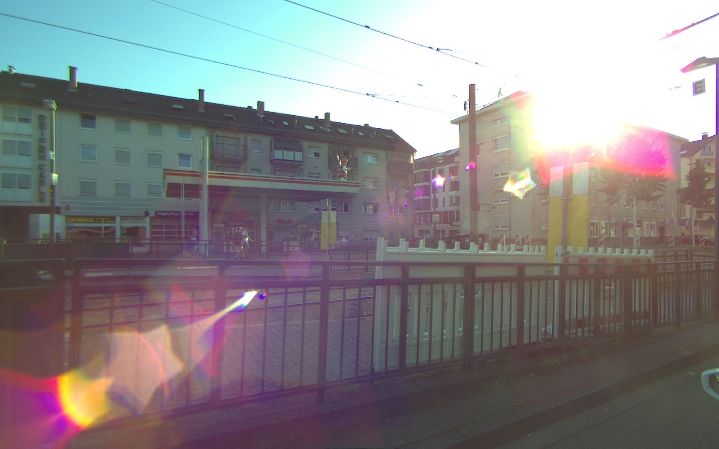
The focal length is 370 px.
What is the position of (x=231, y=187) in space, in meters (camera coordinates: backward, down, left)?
(-26.87, -2.81, 9.49)

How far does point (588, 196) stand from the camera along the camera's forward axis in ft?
138

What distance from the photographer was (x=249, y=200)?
1410 inches

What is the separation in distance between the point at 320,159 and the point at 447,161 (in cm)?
4205

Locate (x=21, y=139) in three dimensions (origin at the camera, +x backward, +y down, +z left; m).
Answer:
(-29.27, -6.71, 27.02)

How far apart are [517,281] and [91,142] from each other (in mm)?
37855

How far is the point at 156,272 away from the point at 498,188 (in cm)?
3650

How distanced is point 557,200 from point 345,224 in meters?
38.1

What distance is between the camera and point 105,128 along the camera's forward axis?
31.9 m

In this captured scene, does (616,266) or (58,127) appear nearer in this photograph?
(616,266)

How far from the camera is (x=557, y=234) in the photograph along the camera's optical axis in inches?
191

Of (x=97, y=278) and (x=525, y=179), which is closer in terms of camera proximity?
(x=97, y=278)

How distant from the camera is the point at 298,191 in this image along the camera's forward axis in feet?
100

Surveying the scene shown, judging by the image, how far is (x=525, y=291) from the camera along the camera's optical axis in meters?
3.79

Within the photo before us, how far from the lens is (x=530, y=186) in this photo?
36.5 m

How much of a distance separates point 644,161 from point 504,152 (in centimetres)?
1454

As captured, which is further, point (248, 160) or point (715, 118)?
point (248, 160)

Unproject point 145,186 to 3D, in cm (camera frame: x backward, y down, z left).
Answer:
(-3330, -358, 1956)

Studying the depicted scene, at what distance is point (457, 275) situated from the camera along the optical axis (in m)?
3.15

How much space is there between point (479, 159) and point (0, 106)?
1710 inches

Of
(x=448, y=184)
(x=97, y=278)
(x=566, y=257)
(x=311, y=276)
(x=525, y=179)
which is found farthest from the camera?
(x=448, y=184)

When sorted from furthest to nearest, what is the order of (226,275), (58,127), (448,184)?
1. (448,184)
2. (58,127)
3. (226,275)

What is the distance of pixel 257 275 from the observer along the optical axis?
1089 centimetres
